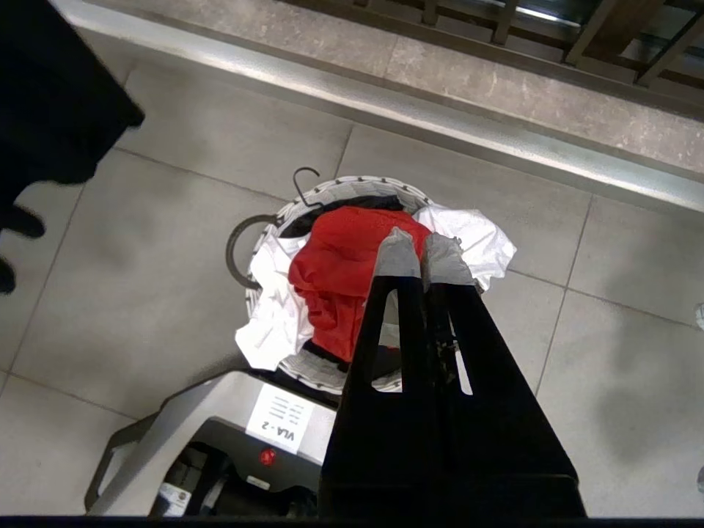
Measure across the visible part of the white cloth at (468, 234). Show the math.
True size ≈ 15.2 cm
Endpoints: (440, 205), (505, 272)
Apparent size = √((505 - 440)² + (272 - 205)²) = 93 px
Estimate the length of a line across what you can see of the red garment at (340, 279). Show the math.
True size ≈ 21.1 cm
Endpoints: (311, 322), (387, 210)
Apparent size = √((387 - 311)² + (322 - 210)²) = 135 px
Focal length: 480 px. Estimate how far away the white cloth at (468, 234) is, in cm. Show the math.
Depth = focal length × true size / apparent size = 480 × 15.2 / 93 = 78.5 cm
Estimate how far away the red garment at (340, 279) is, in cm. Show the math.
Depth = focal length × true size / apparent size = 480 × 21.1 / 135 = 75.0 cm
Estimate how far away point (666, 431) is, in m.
1.05
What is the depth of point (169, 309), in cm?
113.3
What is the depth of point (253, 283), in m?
0.79
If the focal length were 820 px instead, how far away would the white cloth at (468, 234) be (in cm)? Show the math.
Depth = focal length × true size / apparent size = 820 × 15.2 / 93 = 134.0 cm
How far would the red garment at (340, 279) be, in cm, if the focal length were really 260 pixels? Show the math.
Depth = focal length × true size / apparent size = 260 × 21.1 / 135 = 40.6 cm
